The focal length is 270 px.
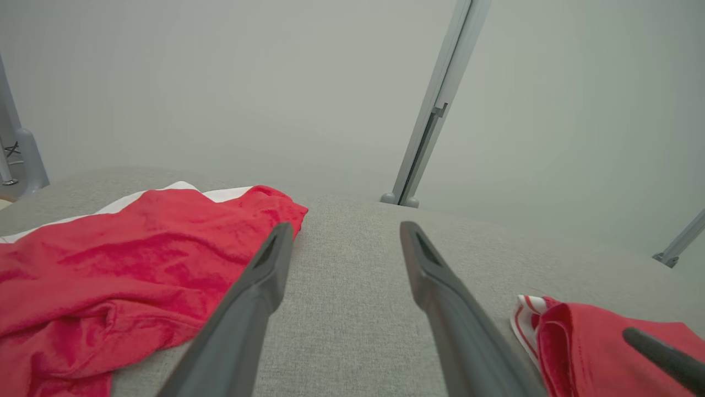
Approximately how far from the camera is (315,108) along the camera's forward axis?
652 millimetres

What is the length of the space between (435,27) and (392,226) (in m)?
0.481

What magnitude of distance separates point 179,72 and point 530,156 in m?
0.903

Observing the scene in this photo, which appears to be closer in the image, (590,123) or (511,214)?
(590,123)

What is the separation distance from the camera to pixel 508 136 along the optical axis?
0.705 meters

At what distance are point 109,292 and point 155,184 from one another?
0.232 m

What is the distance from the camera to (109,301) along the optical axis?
159 mm

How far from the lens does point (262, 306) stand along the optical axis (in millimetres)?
73

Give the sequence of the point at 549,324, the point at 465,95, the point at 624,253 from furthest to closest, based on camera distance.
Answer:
the point at 465,95 → the point at 624,253 → the point at 549,324

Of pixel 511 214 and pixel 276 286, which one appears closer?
pixel 276 286

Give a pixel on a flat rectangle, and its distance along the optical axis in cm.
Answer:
(578, 337), 19.4 cm

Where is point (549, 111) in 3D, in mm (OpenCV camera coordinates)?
(499, -255, 671)

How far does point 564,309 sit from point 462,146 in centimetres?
58.8

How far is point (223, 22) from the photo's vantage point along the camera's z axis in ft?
1.810

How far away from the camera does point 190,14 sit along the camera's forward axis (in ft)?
1.772

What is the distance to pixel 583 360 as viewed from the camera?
0.610 ft

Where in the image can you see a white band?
(126, 202)

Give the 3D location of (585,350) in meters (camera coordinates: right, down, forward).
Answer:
(0.170, 0.102, 0.191)

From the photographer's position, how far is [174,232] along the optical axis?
20.7 centimetres
